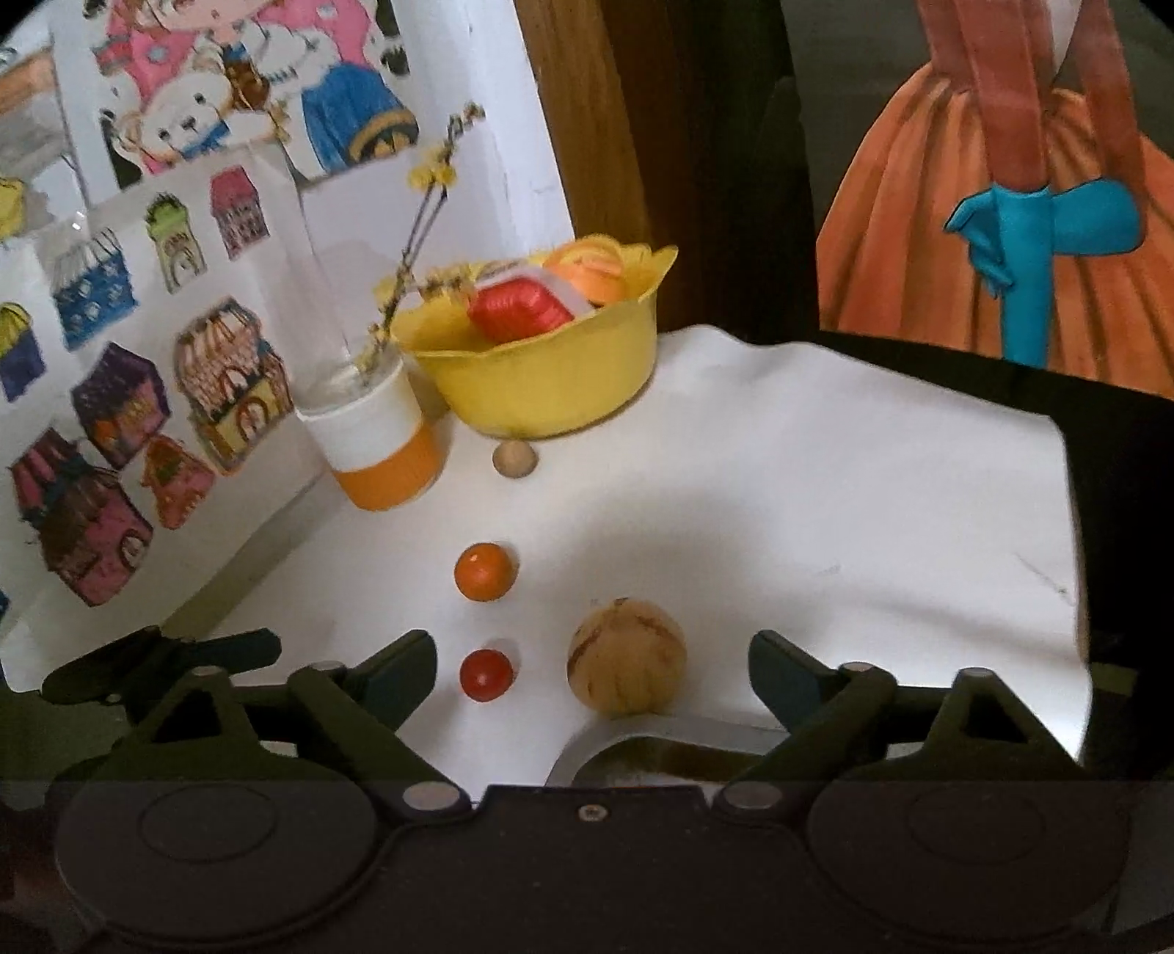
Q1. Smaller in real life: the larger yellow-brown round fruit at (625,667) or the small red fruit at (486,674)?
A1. small red fruit

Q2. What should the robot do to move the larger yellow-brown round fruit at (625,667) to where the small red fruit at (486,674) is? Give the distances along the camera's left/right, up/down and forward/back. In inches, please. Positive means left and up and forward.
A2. [+2.4, -0.5, +1.3]

